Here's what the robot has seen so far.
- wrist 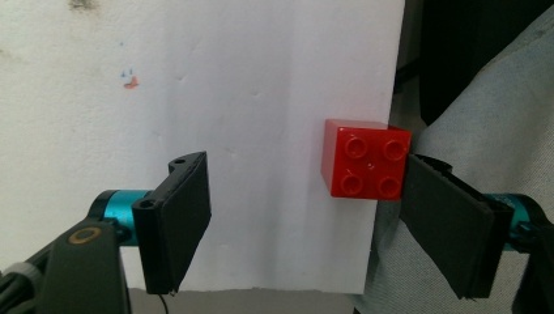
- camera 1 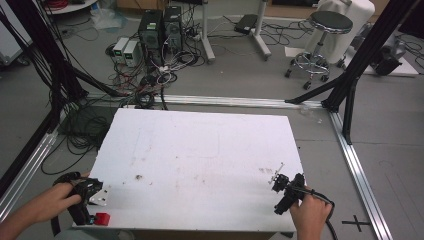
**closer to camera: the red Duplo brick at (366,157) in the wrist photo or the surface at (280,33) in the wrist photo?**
red Duplo brick at (366,157) in the wrist photo

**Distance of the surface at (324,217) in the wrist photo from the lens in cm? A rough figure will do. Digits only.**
17

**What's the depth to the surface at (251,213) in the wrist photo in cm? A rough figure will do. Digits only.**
17

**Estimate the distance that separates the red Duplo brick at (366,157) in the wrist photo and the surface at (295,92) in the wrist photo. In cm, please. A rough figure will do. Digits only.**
6

